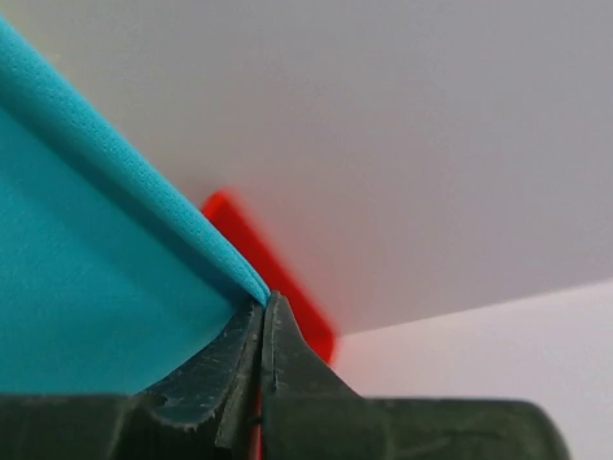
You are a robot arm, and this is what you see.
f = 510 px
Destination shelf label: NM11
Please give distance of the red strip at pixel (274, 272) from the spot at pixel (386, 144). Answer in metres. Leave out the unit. 0.239
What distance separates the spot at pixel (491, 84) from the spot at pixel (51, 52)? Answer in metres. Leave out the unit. 0.469
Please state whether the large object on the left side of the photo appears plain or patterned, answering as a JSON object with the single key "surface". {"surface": "plain"}
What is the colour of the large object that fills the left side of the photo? The large object on the left is teal.
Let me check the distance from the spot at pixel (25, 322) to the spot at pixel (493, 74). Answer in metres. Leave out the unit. 0.451
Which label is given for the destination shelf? NM11
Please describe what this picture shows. The picture is a close view of a large teal object at the left beside dark gripper fingers at the bottom, with a blurry red object behind them and pale grey and white surfaces in the background.
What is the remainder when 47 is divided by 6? The remainder is 5.
